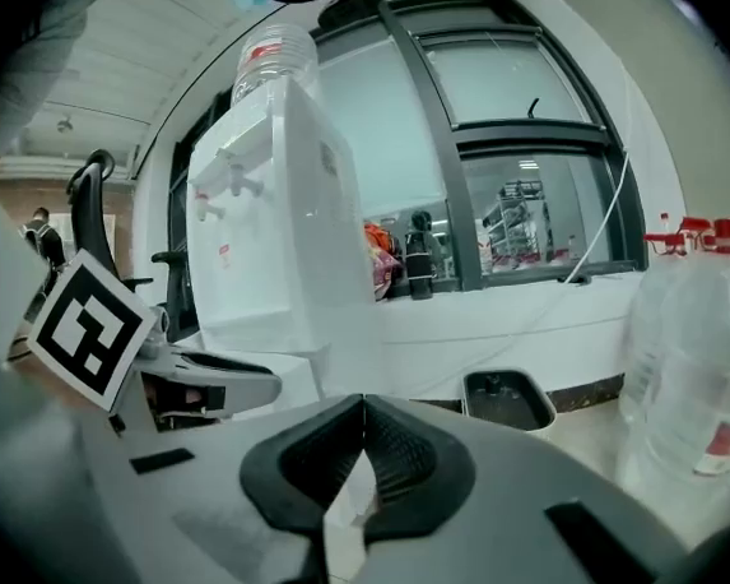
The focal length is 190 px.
Tell me how far into the scene pixel [344, 152] sits, measured from the camera.
A) 88.0 cm
B) 40.0 cm
Answer: B
How far is pixel [344, 152] to pixel [340, 286]?
A) 33.7 cm
B) 60.6 cm
C) 10.4 cm
D) 18.7 cm
Answer: A
Identify whichever of pixel [515, 421] and pixel [284, 314] lies farther from the camera.
A) pixel [284, 314]
B) pixel [515, 421]
Answer: B
Can you tell me which is farther away, pixel [265, 245] or pixel [340, 286]?
A) pixel [265, 245]
B) pixel [340, 286]
Answer: B
How far from the camera would you say pixel [316, 232] is?
A) 12.2 cm
B) 25.9 cm
C) 17.8 cm
Answer: B
At what distance from the camera does pixel [252, 170] appear?
A) 48.9 cm
B) 170.4 cm
C) 91.3 cm
D) 26.2 cm
Answer: D
How much distance lies between pixel [265, 245] and pixel [284, 314], point to point?
A) 11.5 cm
B) 7.9 cm
C) 5.5 cm
Answer: A
